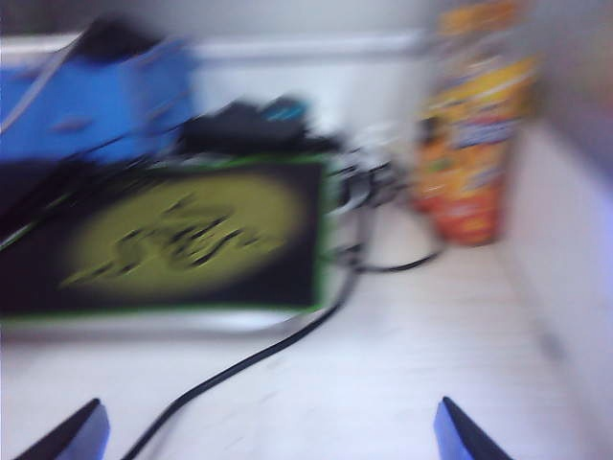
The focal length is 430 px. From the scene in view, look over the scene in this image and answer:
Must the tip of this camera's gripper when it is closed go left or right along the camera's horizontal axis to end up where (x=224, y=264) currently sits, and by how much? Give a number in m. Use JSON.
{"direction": "left", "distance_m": 0.059}

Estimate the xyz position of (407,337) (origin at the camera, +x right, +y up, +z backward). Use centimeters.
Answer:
(7.7, -8.8, -35.3)

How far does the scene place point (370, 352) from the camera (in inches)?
13.46

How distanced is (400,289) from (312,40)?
418 mm

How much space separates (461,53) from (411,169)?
8.91 inches

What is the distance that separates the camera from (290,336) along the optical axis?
358 millimetres

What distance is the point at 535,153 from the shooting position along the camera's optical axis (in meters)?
0.378

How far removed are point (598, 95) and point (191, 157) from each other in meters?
0.413

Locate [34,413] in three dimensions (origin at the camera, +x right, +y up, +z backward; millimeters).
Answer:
(-199, -132, -311)

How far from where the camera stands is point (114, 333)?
37.4 cm

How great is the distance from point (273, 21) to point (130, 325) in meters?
0.488

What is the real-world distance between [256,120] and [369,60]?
218 mm

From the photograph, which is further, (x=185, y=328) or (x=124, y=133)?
(x=124, y=133)

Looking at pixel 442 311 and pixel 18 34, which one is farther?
pixel 18 34

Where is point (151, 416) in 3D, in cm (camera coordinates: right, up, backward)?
(-11.1, -13.0, -30.4)

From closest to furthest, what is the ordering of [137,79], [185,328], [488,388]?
[488,388]
[185,328]
[137,79]

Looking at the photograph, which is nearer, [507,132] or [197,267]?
[197,267]

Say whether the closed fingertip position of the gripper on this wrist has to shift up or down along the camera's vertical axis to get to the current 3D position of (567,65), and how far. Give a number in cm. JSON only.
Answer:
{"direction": "up", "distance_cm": 16.0}

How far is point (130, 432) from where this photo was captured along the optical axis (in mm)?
295

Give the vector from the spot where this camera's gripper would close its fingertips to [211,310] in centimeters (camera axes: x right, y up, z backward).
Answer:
(-6.0, -1.8, -20.2)

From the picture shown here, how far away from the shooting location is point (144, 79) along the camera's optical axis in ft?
1.694

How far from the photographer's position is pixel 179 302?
305mm

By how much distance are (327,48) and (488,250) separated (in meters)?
0.384

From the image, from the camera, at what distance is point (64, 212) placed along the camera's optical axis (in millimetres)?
428

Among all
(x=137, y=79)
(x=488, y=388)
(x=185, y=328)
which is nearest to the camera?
(x=488, y=388)

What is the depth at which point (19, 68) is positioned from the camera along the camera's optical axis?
494 mm

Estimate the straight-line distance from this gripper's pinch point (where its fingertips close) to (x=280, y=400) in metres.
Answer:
0.230
